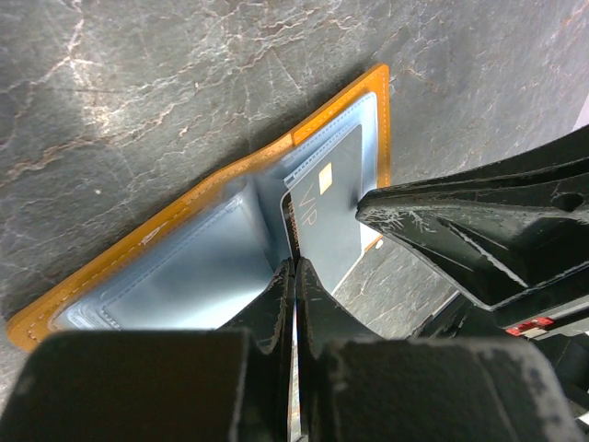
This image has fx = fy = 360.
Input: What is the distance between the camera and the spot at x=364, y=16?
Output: approximately 14.0 cm
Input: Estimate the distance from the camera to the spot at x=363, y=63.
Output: approximately 15.0 cm
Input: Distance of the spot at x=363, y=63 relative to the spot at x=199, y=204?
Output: approximately 9.0 cm
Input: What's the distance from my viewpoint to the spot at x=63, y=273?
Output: approximately 10.0 cm
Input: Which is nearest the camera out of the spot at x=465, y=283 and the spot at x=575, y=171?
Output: the spot at x=575, y=171
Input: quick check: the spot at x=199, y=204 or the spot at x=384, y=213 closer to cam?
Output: the spot at x=199, y=204
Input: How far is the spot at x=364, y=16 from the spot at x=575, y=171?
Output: approximately 10.3 cm
